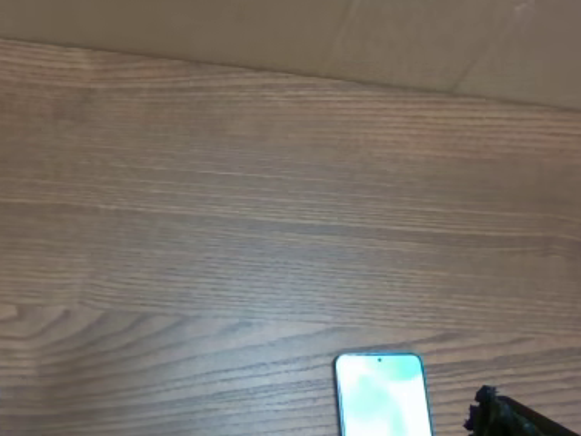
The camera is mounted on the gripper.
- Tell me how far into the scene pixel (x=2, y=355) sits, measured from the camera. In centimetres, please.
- Approximately 36 centimeters
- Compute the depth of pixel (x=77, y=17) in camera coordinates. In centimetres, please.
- Approximately 44 centimeters
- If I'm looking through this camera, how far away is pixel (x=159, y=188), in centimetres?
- Approximately 44 centimeters
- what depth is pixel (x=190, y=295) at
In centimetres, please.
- Approximately 41 centimeters
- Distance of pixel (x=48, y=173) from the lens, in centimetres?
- Approximately 42 centimeters
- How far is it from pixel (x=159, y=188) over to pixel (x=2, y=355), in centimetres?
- Approximately 19 centimeters
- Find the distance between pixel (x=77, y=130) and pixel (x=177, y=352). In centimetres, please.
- Approximately 22 centimeters
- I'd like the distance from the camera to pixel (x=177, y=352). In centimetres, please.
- Approximately 39 centimeters
